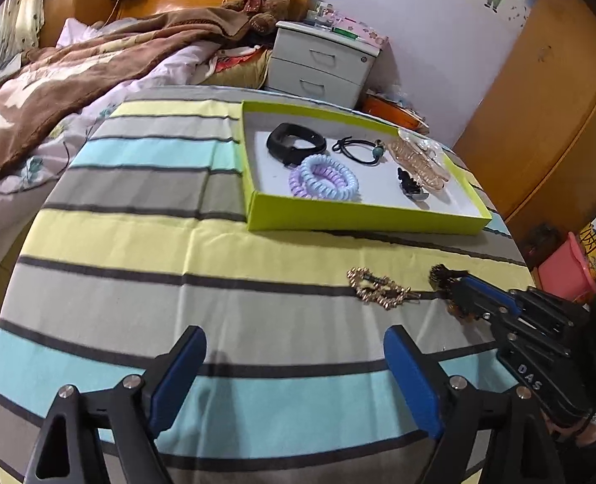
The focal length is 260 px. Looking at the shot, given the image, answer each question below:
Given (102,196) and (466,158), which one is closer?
(102,196)

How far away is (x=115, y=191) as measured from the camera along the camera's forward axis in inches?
6.53

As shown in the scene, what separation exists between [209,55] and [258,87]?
27.9 cm

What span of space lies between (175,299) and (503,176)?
1029mm

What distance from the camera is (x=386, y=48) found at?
1012mm

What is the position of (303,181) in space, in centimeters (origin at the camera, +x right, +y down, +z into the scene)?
(0.4, -4.9, 20.4)

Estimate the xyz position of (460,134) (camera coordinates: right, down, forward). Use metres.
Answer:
(0.950, -0.647, 1.194)

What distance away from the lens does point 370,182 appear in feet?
0.82

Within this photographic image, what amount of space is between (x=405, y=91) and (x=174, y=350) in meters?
1.51

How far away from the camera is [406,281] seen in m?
0.19

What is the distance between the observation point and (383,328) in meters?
0.16

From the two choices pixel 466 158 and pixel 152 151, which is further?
pixel 466 158

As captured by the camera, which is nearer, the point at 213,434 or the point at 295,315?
the point at 213,434

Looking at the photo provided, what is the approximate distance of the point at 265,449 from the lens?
3.82 inches

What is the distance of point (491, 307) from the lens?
0.14 metres

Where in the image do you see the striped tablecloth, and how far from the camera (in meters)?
(139, 238), 0.149 meters

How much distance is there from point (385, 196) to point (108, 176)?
258 mm

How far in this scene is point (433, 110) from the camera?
1.17 m
